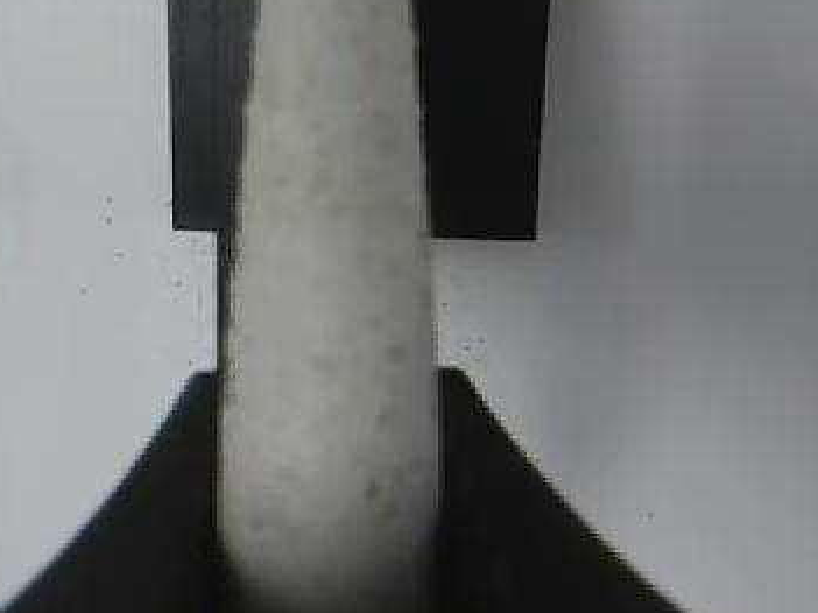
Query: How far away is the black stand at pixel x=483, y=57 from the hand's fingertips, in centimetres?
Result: About 13.7 cm
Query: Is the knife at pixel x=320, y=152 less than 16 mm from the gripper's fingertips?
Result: No
